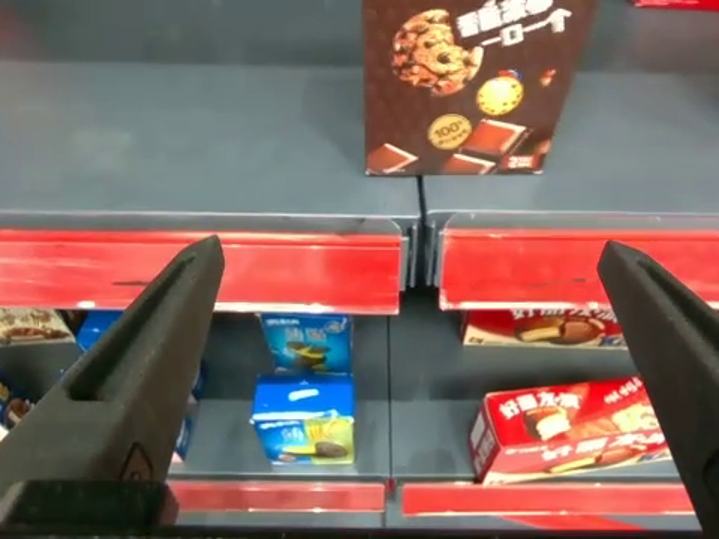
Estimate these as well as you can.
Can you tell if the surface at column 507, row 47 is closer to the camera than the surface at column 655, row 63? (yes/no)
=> yes
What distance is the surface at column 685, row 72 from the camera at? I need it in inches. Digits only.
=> 11.9
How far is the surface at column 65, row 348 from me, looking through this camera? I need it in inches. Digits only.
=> 25.8
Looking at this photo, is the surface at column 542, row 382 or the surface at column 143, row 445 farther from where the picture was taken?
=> surface at column 542, row 382
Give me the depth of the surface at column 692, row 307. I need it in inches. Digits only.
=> 3.7
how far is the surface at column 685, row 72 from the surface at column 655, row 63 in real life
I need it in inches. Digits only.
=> 0.7
